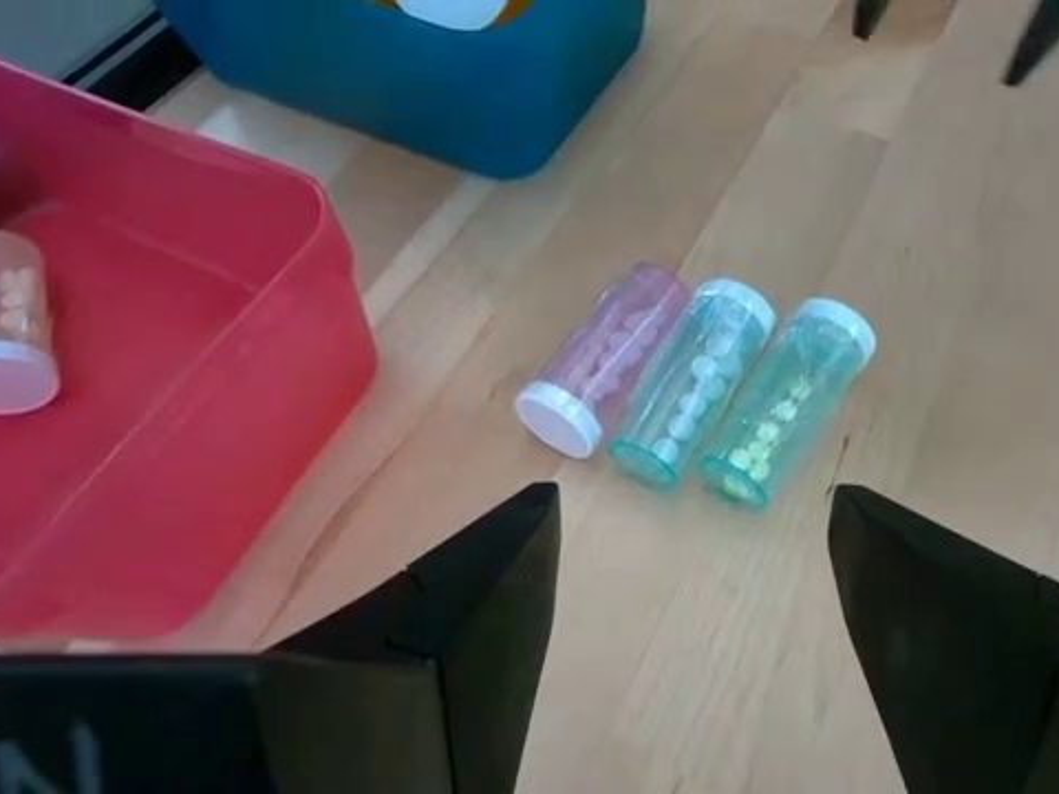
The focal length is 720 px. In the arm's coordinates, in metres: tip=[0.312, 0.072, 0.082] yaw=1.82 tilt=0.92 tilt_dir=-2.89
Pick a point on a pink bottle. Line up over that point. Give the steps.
Pink bottle: pixel (1, 329)
Spot straight below the gripper: (668, 670)
Error right in the image ≈ -0.205 m
Error up in the image ≈ 0.094 m
Image right, in the arm's axes = (cos(yaw), sin(yaw)) = (cos(1.82), sin(1.82)) = (-0.247, 0.969)
Image up, in the arm's axes = (-sin(yaw), cos(yaw)) = (-0.969, -0.247)
Move = error right · image right + error up · image up = -0.205 · (-0.247, 0.969) + 0.094 · (-0.969, -0.247) = (-0.040, -0.222) m
Target = tip + move = (0.312, 0.072) + (-0.040, -0.222) = (0.272, -0.150) m
Length of the move = √((-0.040)² + (-0.222)²) = 0.226 m
Lined up before moving (within 0.02 m)? 0.226 ≥ 0.02, so no
